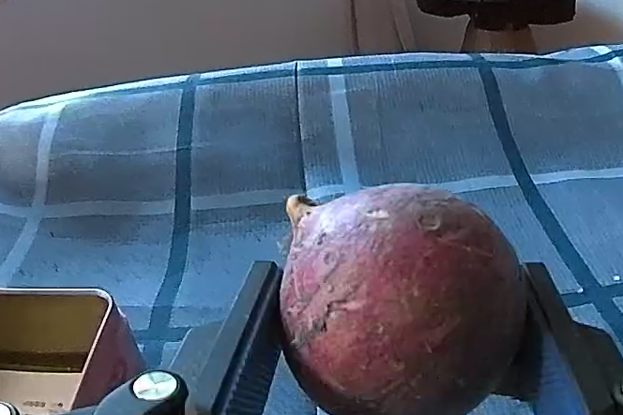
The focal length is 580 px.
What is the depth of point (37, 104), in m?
0.38
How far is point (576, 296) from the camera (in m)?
0.26
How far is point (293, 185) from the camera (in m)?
0.34
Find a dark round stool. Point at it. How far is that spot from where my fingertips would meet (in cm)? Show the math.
Where the fingertips would meet: pixel (391, 276), depth ≈ 13.1 cm
Dark round stool: pixel (505, 3), depth ≈ 204.0 cm
Ahead = object depth - fingertip depth = 204.0 - 13.1 = 190.9 cm
Right of the fingertips ≈ 40.9 cm
Down from the fingertips ≈ -48.4 cm
Straight-line distance = sqrt(ahead^2 + right^2 + down^2) = sqrt(190.9^2 + 40.9^2 + (-48.4)^2) = 201.1 cm
